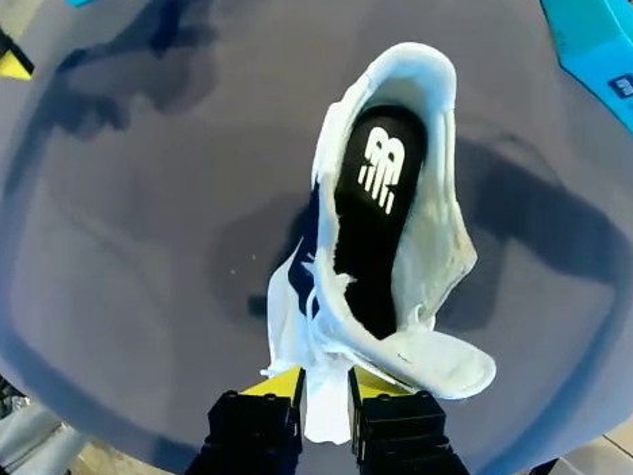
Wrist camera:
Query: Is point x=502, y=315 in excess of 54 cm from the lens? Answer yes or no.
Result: No.
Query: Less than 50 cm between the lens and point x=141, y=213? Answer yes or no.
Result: Yes.
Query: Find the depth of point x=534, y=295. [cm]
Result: Approximately 24.7 cm.
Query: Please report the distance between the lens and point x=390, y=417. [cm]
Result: 6.8 cm, roughly.
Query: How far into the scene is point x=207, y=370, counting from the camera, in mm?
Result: Around 234 mm.
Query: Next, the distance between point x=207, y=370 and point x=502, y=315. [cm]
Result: It comes to 30.3 cm.
